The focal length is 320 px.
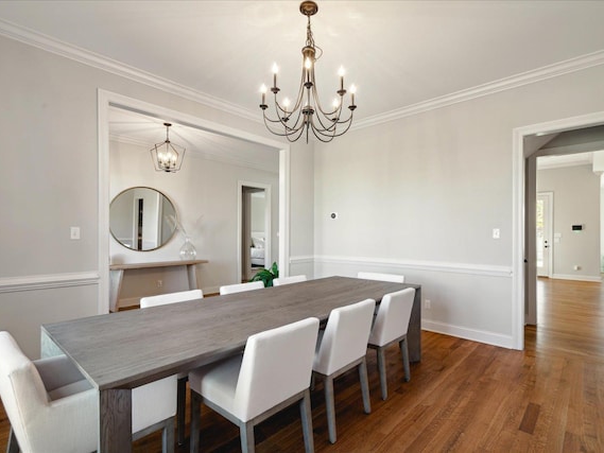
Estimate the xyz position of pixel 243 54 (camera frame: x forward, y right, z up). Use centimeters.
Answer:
(276, -49, 146)

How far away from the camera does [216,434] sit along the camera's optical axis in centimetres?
189

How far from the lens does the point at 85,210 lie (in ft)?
9.21

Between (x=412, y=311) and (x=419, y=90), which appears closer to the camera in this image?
(x=412, y=311)

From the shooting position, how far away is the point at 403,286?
9.18 ft

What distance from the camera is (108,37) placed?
2589mm

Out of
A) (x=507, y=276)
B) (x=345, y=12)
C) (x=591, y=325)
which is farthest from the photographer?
(x=591, y=325)

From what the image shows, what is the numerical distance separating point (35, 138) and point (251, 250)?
5.27 metres

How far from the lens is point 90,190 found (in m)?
2.84

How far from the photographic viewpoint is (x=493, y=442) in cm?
176

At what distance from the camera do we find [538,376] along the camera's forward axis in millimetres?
2548

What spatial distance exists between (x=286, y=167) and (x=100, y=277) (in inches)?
101

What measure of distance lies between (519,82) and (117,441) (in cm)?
404

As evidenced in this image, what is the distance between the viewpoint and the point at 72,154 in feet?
9.04

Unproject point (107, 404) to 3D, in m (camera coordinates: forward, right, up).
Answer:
(1.09, -0.64, -0.59)

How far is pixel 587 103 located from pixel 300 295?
3048 millimetres

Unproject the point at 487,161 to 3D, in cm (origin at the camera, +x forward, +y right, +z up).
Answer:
(332, 197, 68)

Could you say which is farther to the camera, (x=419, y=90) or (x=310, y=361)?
(x=419, y=90)

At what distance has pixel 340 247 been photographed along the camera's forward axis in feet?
15.2

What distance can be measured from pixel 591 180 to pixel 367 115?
6.44m

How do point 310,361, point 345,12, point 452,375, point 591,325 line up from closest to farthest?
point 310,361 < point 345,12 < point 452,375 < point 591,325

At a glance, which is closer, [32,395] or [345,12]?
[32,395]

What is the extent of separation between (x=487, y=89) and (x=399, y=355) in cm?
286
